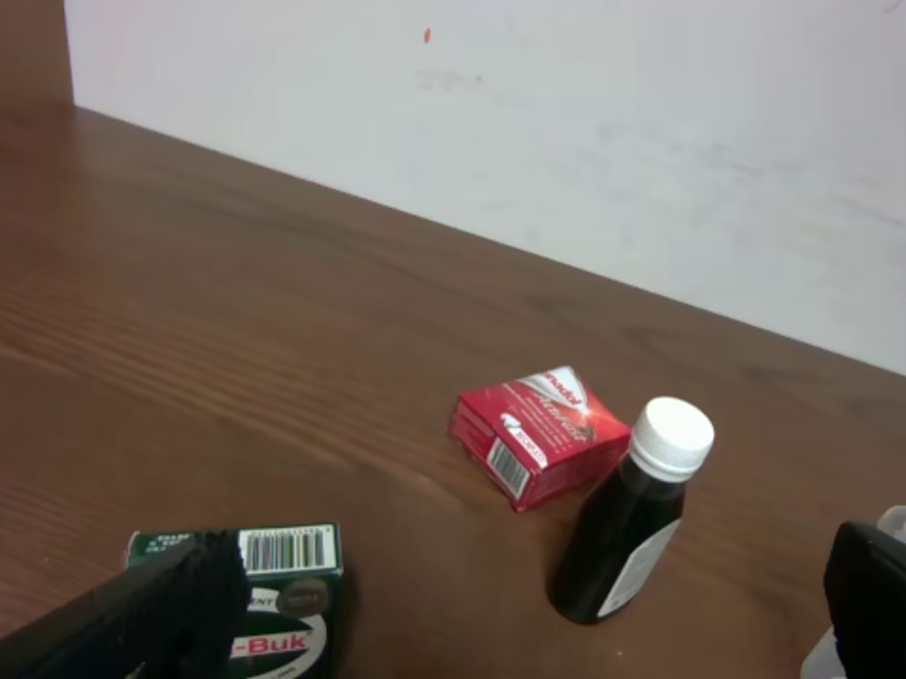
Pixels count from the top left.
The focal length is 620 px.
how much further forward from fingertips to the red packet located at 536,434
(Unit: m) 0.205 m.
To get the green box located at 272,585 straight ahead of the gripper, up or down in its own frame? Down.
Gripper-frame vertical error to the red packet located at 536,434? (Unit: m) Down: 0.119 m.
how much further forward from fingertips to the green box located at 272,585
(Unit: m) 0.074 m.
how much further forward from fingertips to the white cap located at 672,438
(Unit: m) 0.129 m.
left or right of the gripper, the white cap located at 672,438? Right.
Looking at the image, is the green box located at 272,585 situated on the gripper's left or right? Left.
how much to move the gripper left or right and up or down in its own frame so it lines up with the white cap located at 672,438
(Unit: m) Right: 0.060 m / down: 0.068 m.
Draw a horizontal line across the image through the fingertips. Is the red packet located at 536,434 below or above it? Above.
